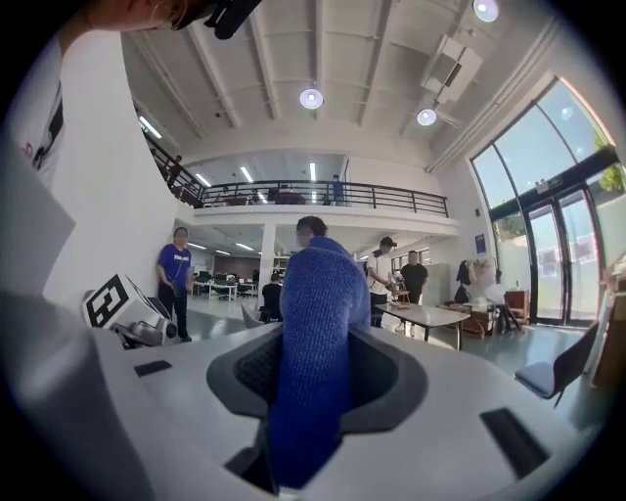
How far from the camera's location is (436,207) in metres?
3.78

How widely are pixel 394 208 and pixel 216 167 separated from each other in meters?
7.37

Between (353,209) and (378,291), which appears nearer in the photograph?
(378,291)

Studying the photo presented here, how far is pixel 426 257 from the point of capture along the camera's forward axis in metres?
4.98

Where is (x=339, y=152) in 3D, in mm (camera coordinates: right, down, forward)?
(727, -3137, 4122)

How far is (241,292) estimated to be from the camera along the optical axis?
7573 mm

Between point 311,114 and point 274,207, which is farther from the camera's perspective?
point 311,114

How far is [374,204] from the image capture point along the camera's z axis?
3727 millimetres

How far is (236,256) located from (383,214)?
24.869ft

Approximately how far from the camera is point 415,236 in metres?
4.18

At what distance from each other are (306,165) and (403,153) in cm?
373.0

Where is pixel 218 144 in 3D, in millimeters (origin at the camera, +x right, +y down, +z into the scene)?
(-3519, -3835, 4010)

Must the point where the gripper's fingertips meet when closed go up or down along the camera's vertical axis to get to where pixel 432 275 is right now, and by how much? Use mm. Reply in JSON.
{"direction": "down", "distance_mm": 710}

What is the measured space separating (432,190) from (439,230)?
1.53m

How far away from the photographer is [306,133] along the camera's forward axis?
405.4cm

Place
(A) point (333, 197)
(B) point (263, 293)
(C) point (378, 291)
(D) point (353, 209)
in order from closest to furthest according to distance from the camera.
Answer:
(C) point (378, 291) < (B) point (263, 293) < (D) point (353, 209) < (A) point (333, 197)

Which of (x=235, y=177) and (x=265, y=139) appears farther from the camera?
(x=235, y=177)

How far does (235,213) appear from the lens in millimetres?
3520

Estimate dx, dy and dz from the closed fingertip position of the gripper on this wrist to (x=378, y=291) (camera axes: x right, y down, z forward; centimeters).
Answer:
(101.4, 60.4, 217.5)

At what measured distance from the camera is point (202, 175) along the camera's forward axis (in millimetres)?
5712

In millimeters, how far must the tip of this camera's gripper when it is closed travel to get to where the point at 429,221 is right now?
4593

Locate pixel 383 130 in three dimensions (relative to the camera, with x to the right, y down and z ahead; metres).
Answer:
(2.346, -4.229, 4.044)

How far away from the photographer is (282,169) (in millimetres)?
5888

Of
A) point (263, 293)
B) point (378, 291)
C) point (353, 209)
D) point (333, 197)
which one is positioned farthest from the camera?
point (333, 197)

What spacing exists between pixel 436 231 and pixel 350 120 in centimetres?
457.5

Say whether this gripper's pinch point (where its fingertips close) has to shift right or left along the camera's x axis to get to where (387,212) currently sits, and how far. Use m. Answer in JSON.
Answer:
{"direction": "right", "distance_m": 1.780}

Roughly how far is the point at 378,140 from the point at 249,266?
8.11 meters
